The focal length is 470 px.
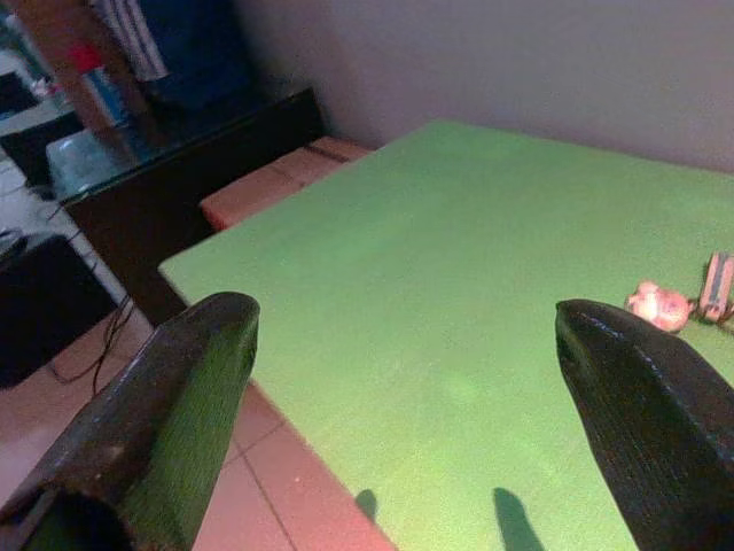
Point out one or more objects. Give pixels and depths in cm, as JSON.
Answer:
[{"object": "keys", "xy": [676, 300], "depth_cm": 29.5}]

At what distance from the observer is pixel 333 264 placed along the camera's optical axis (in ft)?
1.448

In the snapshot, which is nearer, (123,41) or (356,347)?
(356,347)

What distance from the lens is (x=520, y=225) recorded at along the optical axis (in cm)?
42.9

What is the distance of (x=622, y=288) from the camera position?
0.342m

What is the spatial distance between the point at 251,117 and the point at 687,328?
0.770 meters

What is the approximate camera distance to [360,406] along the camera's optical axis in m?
0.309

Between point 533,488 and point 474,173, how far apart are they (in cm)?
35.9

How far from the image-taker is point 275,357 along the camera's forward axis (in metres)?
0.359

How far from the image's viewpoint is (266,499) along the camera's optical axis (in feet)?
2.617

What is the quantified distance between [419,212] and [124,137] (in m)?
0.723

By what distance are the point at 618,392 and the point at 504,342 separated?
0.258 metres

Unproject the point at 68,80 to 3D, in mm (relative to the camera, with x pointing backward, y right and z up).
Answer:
(-930, -614, 398)

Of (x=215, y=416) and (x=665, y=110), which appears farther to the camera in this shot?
(x=665, y=110)

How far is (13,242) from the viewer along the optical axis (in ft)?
3.719

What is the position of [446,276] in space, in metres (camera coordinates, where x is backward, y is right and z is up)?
(-0.395, 0.065, 0.001)

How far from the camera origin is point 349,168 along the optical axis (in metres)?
0.599

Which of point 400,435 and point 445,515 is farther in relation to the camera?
point 400,435
